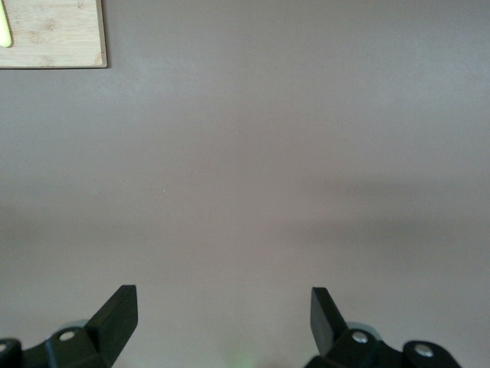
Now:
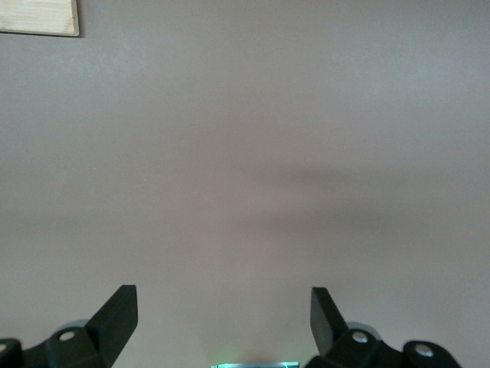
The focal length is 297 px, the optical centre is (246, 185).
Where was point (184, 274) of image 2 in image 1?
[202, 281]
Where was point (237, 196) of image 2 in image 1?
[249, 206]
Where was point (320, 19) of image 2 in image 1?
[323, 35]
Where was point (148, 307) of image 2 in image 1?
[170, 310]
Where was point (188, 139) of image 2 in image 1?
[202, 153]
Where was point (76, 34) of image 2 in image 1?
[104, 65]
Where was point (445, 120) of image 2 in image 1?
[461, 126]
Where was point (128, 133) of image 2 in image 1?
[149, 150]
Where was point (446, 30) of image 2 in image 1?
[456, 35]
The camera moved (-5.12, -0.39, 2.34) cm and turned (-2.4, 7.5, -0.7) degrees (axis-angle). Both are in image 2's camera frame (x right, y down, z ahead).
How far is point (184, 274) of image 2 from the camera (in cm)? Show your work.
Match in image 1: (202, 281)
Lens distortion: small
Corrected for the turn = (202, 281) rotated by (2.4, -7.5, 0.7) degrees = (161, 269)
Disparity in x = 161 - 184 = -23 px
Pixels from centre = 161 - 246 = -85 px
Depth = (focal length · move right - pixels from centre · move ahead) / disparity = (297 · (-5.12) - (-85) · 2.34) / (-23) = (-1520.64 - (-198.9)) / (-23) = -1321.74 / (-23) = 57.5 cm
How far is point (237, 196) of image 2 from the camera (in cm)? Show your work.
Match in image 1: (249, 206)
Lens distortion: small
Corrected for the turn = (249, 206) rotated by (2.4, -7.5, 0.7) degrees = (210, 193)
Disparity in x = 210 - 237 = -27 px
Pixels from centre = 210 - 246 = -36 px
Depth = (focal length · move right - pixels from centre · move ahead) / disparity = (297 · (-5.12) - (-36) · 2.34) / (-27) = (-1520.64 - (-84.24)) / (-27) = -1436.4 / (-27) = 53.2 cm
